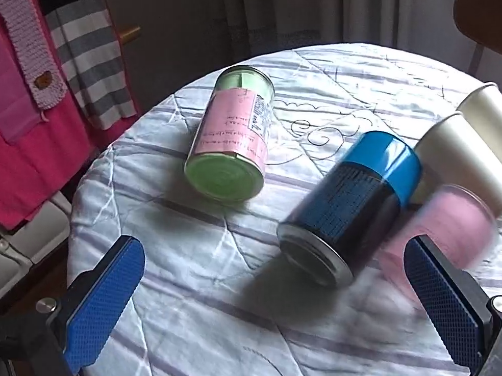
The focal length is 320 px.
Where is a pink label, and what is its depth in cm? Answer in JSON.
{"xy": [237, 114], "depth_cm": 26.5}
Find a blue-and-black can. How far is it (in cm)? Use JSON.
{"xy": [331, 236], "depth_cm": 17.6}
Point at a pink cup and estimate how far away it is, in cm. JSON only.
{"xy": [456, 220], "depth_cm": 16.8}
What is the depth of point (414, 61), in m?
0.41
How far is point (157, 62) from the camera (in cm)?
128.1
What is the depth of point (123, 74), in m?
0.91
